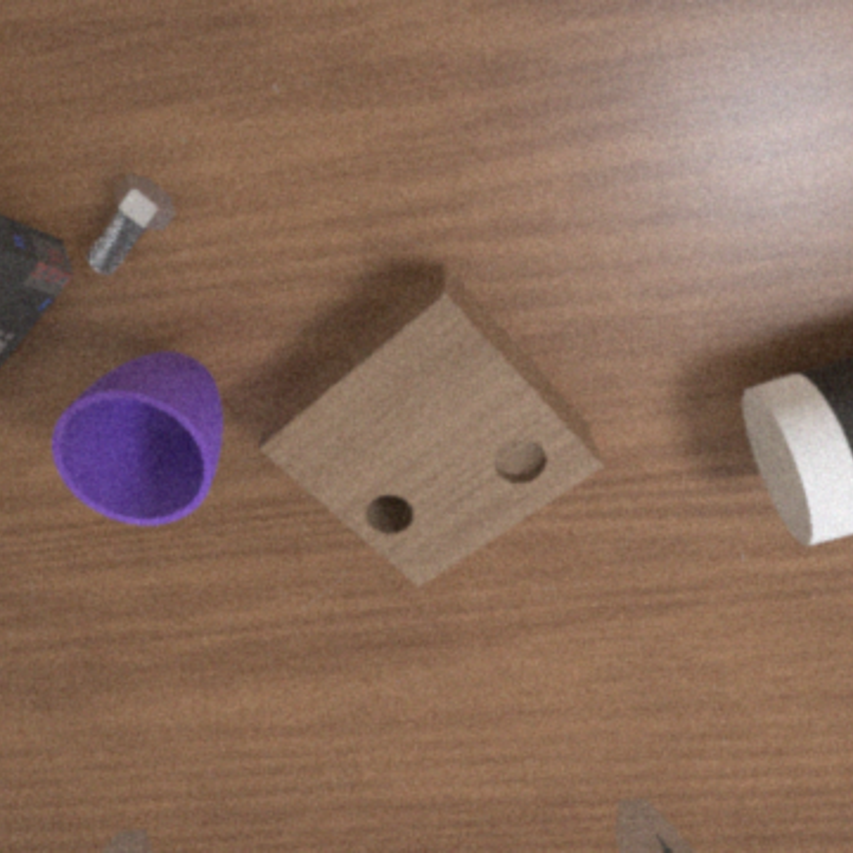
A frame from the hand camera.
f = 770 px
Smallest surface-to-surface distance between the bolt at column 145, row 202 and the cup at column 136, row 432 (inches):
1.1
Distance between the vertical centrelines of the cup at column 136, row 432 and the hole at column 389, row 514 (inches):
3.4
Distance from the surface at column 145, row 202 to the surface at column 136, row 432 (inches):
3.4
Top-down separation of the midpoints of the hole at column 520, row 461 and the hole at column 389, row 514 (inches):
1.9
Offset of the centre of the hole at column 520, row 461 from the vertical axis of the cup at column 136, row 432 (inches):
4.9
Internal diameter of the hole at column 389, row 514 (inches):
0.7
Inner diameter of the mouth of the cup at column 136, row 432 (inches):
1.8
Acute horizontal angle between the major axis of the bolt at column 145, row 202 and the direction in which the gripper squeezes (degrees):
46
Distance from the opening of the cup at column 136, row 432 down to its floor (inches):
1.7
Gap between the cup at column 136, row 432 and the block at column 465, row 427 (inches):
0.5
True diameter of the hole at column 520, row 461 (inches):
0.7
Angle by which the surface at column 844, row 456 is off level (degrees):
33
